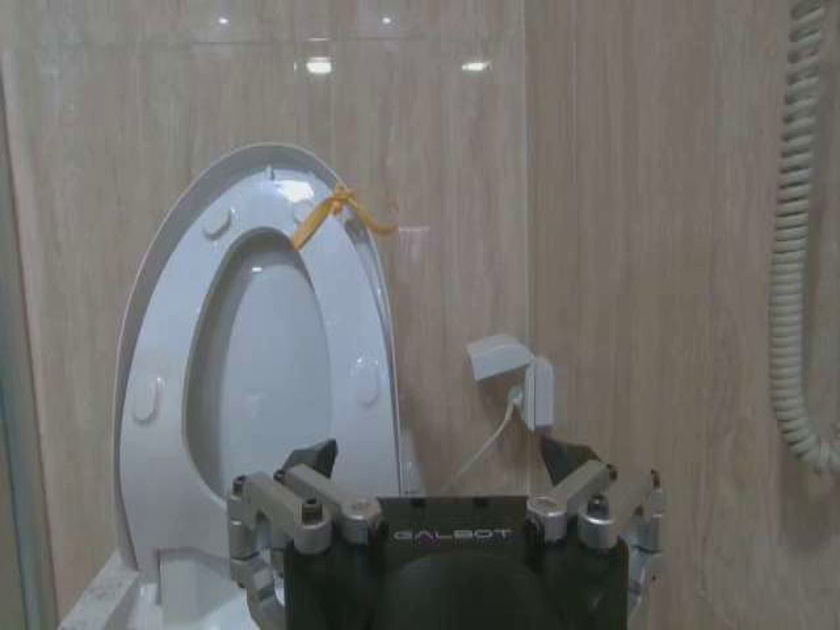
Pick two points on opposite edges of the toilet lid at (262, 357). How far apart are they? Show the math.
Physical span ≈ 36.7 cm
Edge pixels: (118, 368), (391, 349)
Span in pixels = √((391 - 118)² + (368 - 349)²) = 274 px
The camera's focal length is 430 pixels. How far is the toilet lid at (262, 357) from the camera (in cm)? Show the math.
Distance = focal length · physical span / span in pixels = 430 · 36.7 / 274 = 57.6 cm
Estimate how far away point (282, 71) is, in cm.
87.6
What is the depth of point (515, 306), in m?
0.950
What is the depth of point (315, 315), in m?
0.636
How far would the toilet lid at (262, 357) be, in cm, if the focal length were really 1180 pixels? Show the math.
Distance = focal length · physical span / span in pixels = 1180 · 36.7 / 274 = 158.1 cm
